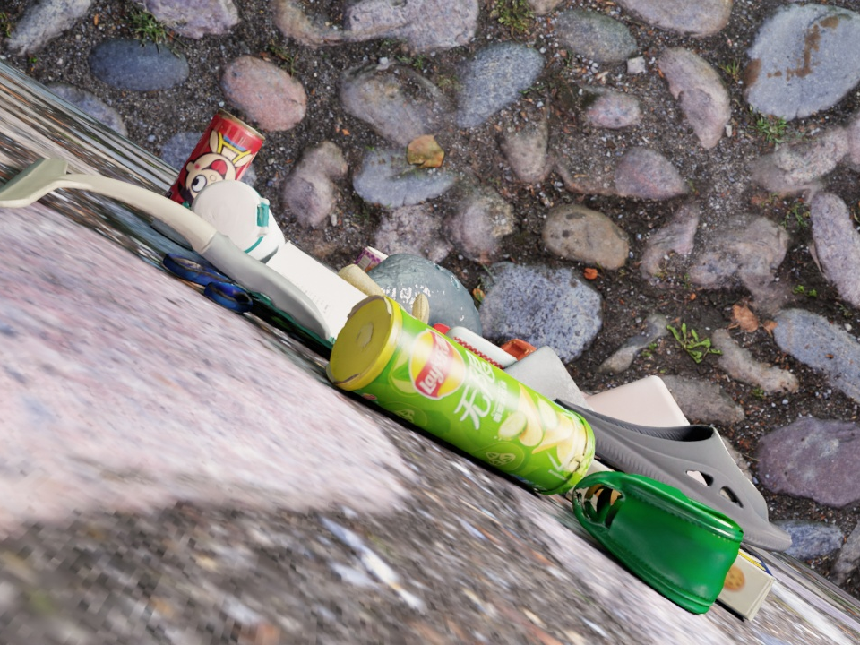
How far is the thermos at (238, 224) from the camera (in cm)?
74.8
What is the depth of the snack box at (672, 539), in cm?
78.2
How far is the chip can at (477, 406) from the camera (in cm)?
61.4
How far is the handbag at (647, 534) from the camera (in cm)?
62.1
